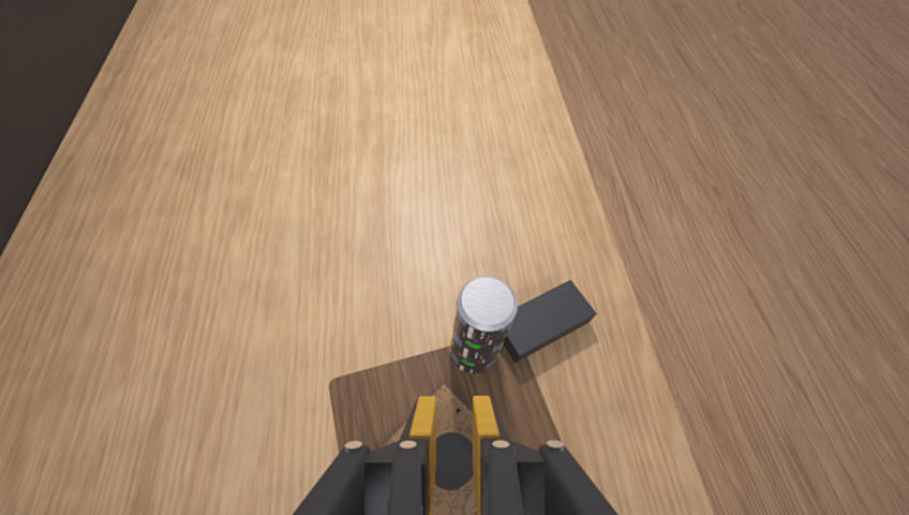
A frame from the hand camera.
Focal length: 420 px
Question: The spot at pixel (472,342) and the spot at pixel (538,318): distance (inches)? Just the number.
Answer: 5

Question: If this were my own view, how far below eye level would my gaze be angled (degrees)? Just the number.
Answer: 58

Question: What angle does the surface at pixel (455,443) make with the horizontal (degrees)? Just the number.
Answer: 0

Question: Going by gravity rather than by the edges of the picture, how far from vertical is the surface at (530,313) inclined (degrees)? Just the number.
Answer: 90

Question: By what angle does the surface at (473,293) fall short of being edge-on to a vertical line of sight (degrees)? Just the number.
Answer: 90

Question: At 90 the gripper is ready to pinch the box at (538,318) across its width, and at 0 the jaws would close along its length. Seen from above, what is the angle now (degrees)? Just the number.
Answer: 29

